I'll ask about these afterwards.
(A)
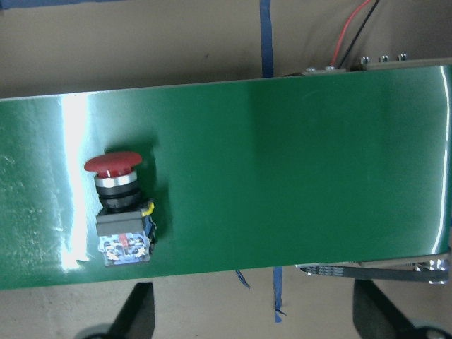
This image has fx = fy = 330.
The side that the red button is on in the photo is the left.
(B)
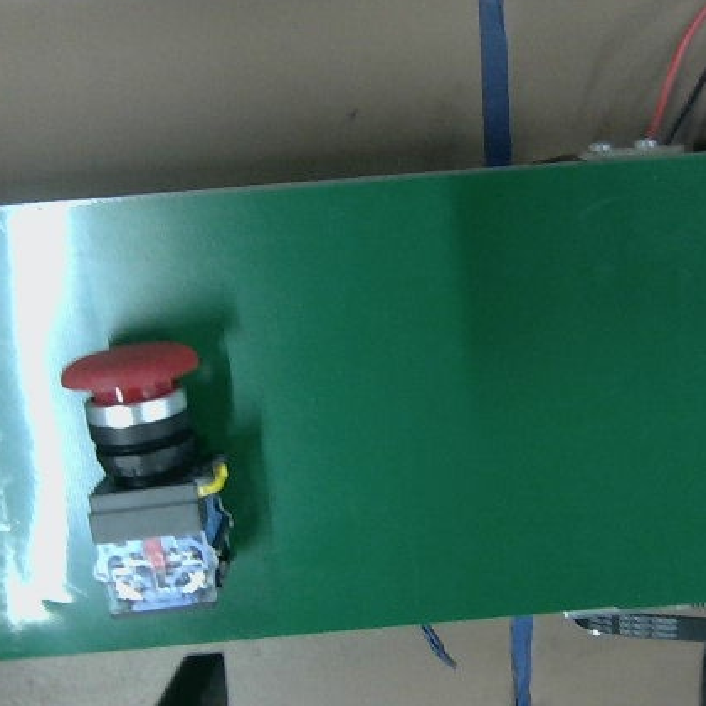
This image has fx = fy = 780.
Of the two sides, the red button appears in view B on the left.
